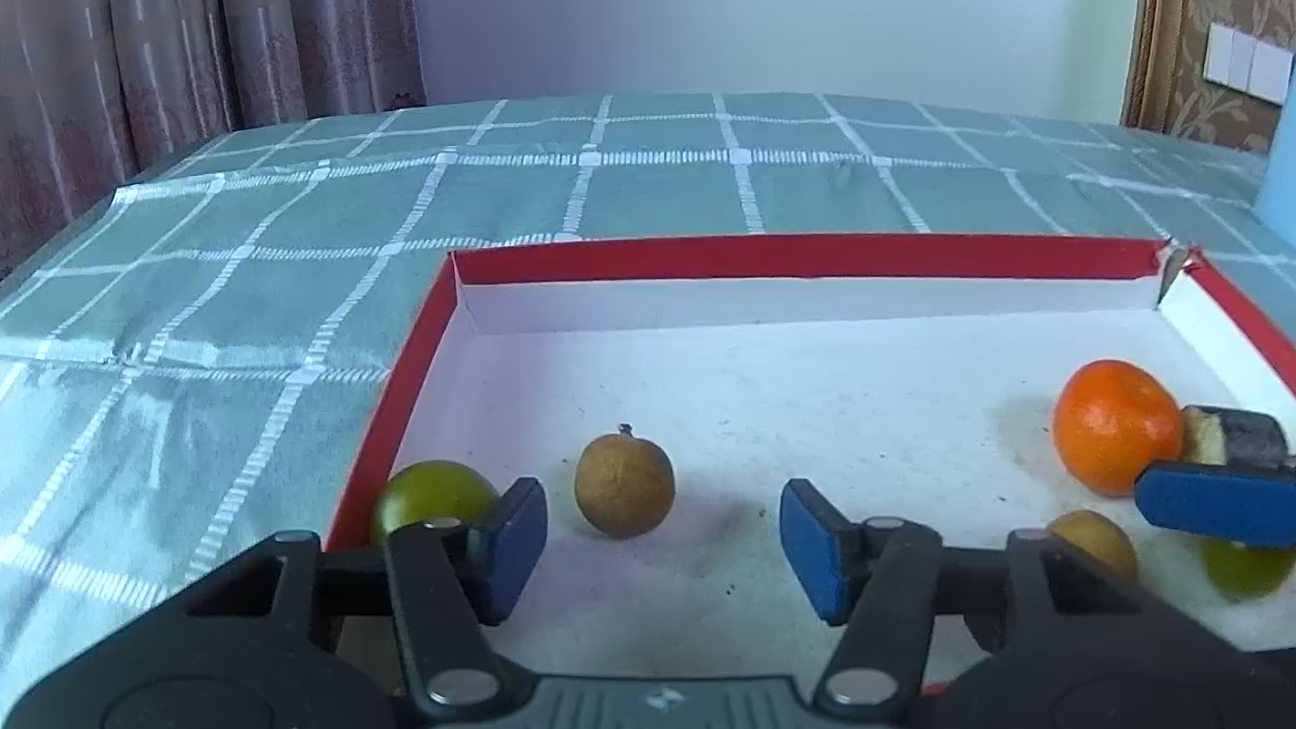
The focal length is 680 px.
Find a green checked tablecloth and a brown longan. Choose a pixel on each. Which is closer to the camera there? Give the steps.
Green checked tablecloth: at (228, 261), depth ≈ 30.9 cm
Brown longan: at (626, 482), depth ≈ 16.1 cm
Depths: 16.1 < 30.9
Closer: brown longan
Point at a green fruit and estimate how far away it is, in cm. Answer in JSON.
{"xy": [433, 494], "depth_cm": 14.4}
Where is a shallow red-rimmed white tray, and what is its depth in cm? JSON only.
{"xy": [410, 380], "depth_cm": 18.8}
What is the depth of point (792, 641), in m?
0.144
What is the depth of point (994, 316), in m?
0.256
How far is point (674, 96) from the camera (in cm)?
54.5
